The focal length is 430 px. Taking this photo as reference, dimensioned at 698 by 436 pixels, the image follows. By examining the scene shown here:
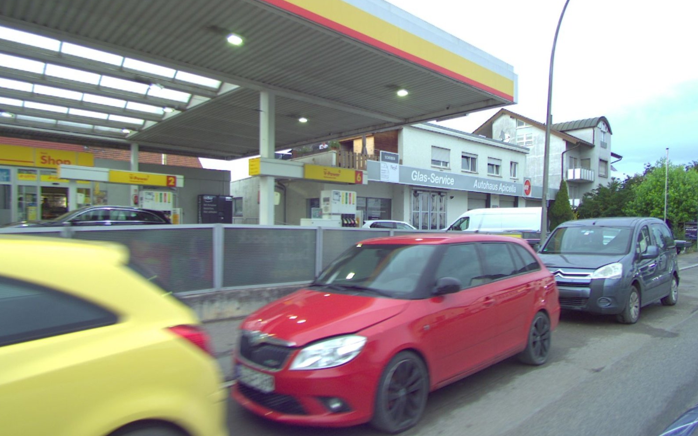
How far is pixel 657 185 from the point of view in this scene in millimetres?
37745

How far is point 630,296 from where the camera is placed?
23.2 ft

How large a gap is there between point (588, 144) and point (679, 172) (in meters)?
9.19

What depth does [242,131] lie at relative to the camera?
61.3ft

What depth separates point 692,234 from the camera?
120 ft

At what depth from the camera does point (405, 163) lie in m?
25.1

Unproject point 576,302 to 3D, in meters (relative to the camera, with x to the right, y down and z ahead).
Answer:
(3.62, 1.31, 7.18)

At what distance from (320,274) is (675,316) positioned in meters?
6.72

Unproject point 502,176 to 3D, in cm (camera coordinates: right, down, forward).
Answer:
(1112, -288, 3255)

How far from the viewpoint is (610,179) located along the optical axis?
154 ft

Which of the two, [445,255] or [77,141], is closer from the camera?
[445,255]

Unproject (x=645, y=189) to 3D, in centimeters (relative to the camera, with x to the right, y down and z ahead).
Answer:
(2469, -232, 3811)

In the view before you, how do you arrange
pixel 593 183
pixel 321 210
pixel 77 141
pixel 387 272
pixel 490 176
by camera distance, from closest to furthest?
pixel 387 272, pixel 321 210, pixel 77 141, pixel 490 176, pixel 593 183

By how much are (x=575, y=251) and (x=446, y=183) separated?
60.1 ft

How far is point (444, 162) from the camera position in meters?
28.4

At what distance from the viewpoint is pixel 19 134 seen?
18839 mm

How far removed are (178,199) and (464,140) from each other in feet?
60.4

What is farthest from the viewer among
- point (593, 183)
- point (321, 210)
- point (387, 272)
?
point (593, 183)

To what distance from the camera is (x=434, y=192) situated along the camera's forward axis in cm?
2685

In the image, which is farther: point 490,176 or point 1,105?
point 490,176

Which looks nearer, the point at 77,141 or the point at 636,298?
the point at 636,298

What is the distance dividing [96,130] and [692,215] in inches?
1652

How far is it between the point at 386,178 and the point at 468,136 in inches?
387
